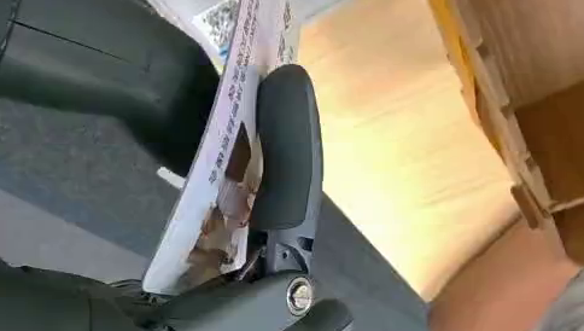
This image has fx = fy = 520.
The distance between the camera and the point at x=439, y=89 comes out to 34.2 centimeters.
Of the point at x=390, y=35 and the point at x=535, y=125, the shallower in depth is the point at x=535, y=125.
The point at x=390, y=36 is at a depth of 30.1 centimeters.
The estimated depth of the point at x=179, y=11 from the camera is 22.8 centimeters.
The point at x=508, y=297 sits 52.1 centimeters from the camera.
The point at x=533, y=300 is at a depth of 51.6 centimeters.
